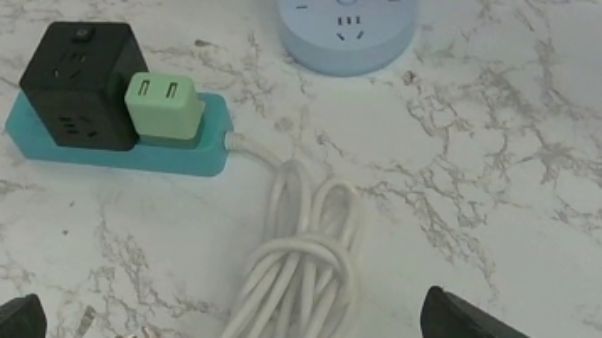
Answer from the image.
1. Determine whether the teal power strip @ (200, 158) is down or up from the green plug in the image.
Down
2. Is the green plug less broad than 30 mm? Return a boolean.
False
